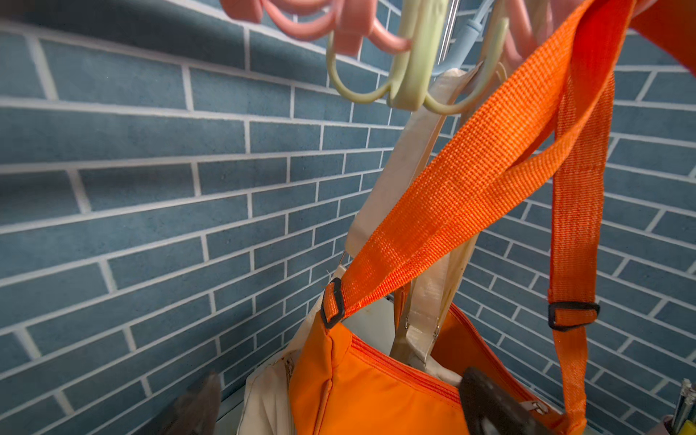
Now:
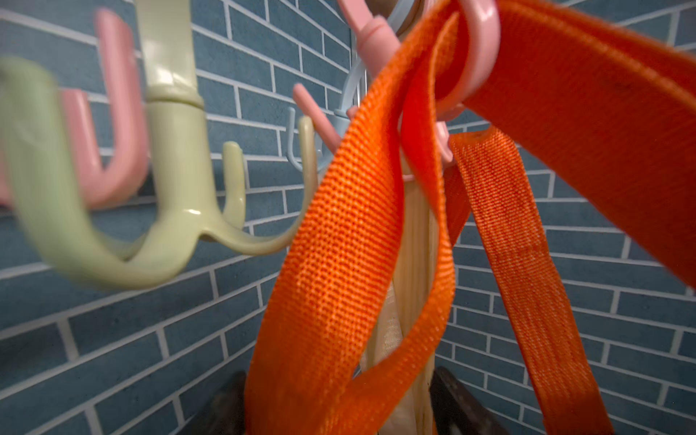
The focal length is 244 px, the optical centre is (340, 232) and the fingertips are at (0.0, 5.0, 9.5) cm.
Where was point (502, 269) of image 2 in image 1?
[562, 180]
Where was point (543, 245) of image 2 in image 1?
[601, 167]
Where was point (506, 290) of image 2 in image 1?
[559, 196]
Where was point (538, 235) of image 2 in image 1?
[601, 158]
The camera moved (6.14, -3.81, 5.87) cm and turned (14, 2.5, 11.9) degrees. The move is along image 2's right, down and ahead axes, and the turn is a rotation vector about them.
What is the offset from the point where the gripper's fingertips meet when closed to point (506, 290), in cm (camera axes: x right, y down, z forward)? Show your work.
In image 1: (559, 196)
Lens distortion: small, but non-square pixels can throw off triangulation
Depth ≈ 12.8 cm
Right of the camera ≈ 8.7 cm
Down from the camera ≈ 2.8 cm
Offset = (right, down, depth) - fingertips = (8.7, 2.8, 12.8) - (0.0, 5.0, 9.5) = (8.7, -2.2, 3.3) cm
Between the fingers? no
